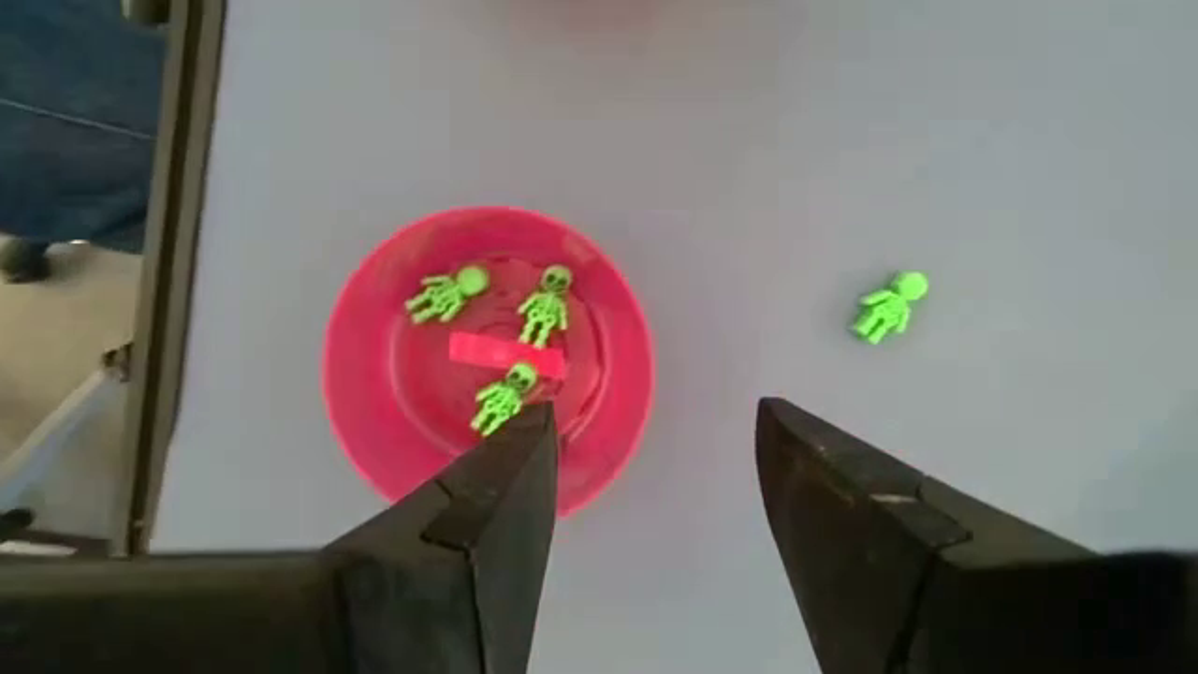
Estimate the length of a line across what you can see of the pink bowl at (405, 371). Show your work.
Real span ≈ 11.7 cm
Opposite edges: (327, 342), (651, 371)
Span in the image = √((651 − 327)² + (371 − 342)²) = 325 px
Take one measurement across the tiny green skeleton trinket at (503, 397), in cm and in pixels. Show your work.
Real span ≈ 3.4 cm
Opposite edges: (473, 422), (535, 372)
Span in the image = √((535 − 473)² + (422 − 372)²) = 80 px
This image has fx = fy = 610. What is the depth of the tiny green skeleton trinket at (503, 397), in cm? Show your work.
Depth = focal length × real span ÷ span in the image = 610 × 3.4 ÷ 80 = 25.9 cm
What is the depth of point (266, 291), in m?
0.25
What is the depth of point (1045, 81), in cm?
26.0
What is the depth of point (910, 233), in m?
0.26
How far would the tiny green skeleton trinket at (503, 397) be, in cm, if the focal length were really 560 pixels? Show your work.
Depth = focal length × real span ÷ span in the image = 560 × 3.4 ÷ 80 = 23.8 cm
